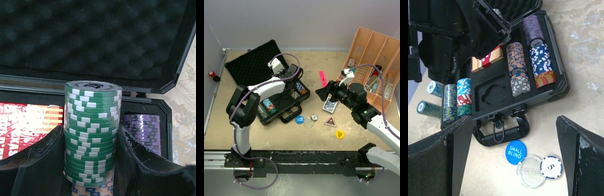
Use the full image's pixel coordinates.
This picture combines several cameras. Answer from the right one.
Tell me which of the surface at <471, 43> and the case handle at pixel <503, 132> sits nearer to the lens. The surface at <471, 43> is in front.
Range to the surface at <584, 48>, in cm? Looks like 36.6 cm.
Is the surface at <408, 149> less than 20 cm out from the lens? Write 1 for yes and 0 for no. 1
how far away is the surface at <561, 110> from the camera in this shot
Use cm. I'd estimate 35.2 cm.
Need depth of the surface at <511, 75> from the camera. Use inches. 14.9 in.
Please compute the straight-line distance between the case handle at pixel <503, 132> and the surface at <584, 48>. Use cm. Around 24.7 cm.
